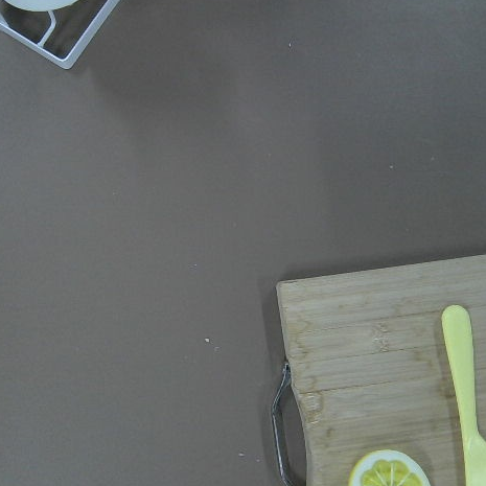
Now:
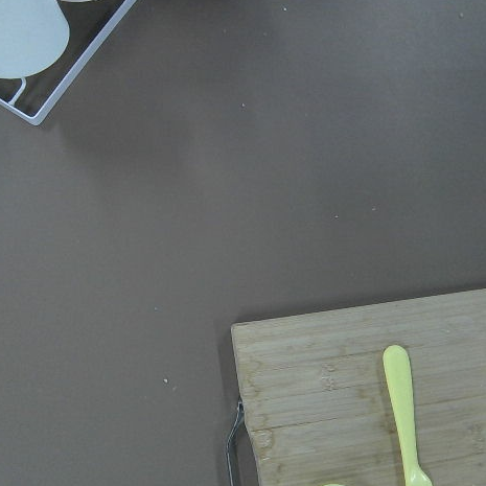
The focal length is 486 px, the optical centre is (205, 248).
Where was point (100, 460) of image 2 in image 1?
[141, 420]
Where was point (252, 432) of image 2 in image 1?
[300, 394]
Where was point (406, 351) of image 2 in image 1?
[466, 312]
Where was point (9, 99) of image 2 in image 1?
[38, 40]
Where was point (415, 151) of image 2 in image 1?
[479, 94]
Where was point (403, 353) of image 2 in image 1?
[464, 314]
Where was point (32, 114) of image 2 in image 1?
[63, 56]
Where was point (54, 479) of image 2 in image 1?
[94, 439]
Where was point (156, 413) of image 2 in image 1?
[197, 373]
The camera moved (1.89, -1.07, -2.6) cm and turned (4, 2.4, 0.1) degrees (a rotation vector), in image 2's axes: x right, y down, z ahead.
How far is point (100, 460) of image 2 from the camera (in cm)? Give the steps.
In image 1: (141, 420)
Lens distortion: small
Corrected for the turn = (141, 420) rotated by (-4, -2.4, -0.1) degrees = (118, 461)
Parallax in x = 118 - 100 = 18 px
Pixels from centre = 118 - 205 = -87 px
Depth = (focal length * move right - pixels from centre * move ahead) / parallax = (486 * 1.89 - (-87) * (-2.6)) / 18 = (918.54 - 226.2) / 18 = 692.34 / 18 = 38.5 cm
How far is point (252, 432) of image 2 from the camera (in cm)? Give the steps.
In image 1: (300, 394)
Lens distortion: small
Corrected for the turn = (300, 394) rotated by (-4, -2.4, -0.1) degrees = (281, 430)
Parallax in x = 281 - 252 = 29 px
Pixels from centre = 281 - 205 = 76 px
Depth = (focal length * move right - pixels from centre * move ahead) / parallax = (486 * 1.89 - 76 * (-2.6)) / 29 = (918.54 - (-197.6)) / 29 = 1116.14 / 29 = 38.5 cm
